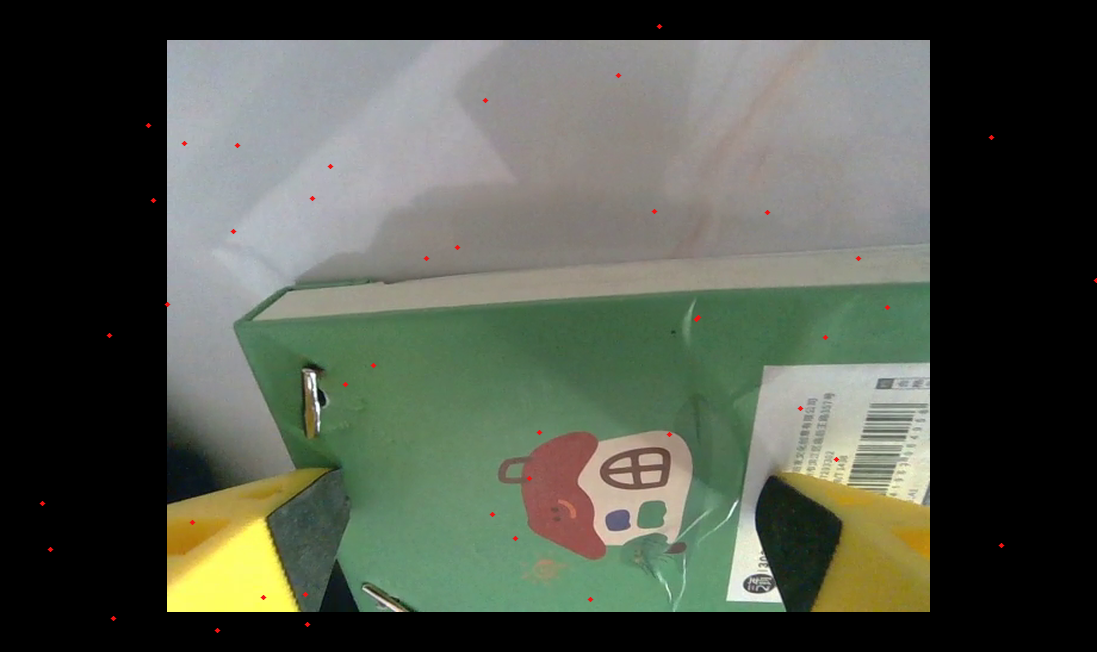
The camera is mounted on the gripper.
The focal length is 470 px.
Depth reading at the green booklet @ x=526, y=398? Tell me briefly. Roughly 83 mm.
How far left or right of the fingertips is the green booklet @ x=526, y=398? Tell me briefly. Approximately 5 mm left.
